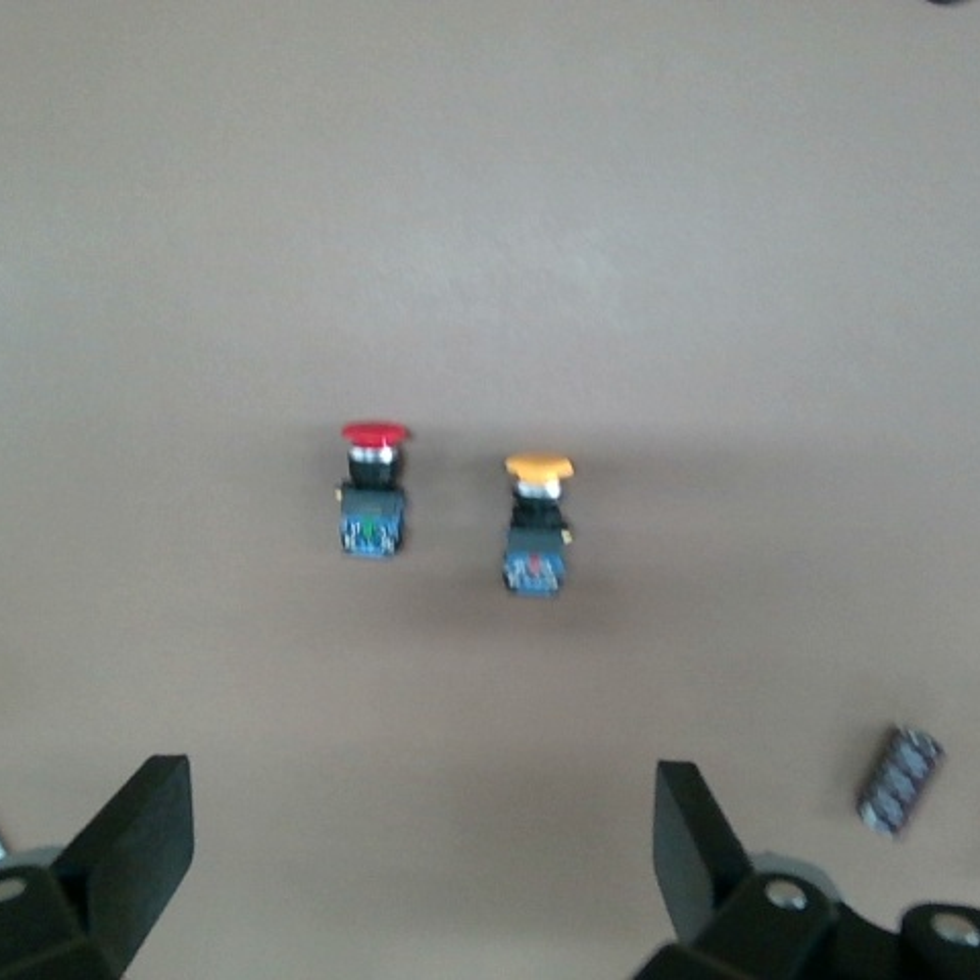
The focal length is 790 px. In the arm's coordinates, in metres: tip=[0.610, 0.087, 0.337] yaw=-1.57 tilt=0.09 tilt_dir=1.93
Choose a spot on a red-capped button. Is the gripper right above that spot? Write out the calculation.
Red-capped button: pixel (366, 433)
Spot straight below the gripper: (504, 510)
Offset right in the picture: about -0.079 m
Offset up in the picture: about 0.051 m
Picture right, in the arm's axes = (cos(yaw), sin(yaw)) = (cos(-1.57), sin(-1.57)) = (0.001, -1.000)
Picture up, in the arm's axes = (-sin(yaw), cos(yaw)) = (1.000, 0.001)
Move = offset right * picture right + offset up * picture up = -0.079 * (0.001, -1.000) + 0.051 * (1.000, 0.001) = (0.051, 0.079) m
Goal = tip + move = (0.610, 0.087) + (0.051, 0.079) = (0.661, 0.166) m
Distance to move = sqrt(0.051^2 + 0.079^2) = 0.094 m
Lined up (within 0.02 m)? 0.094 >= 0.02, so no
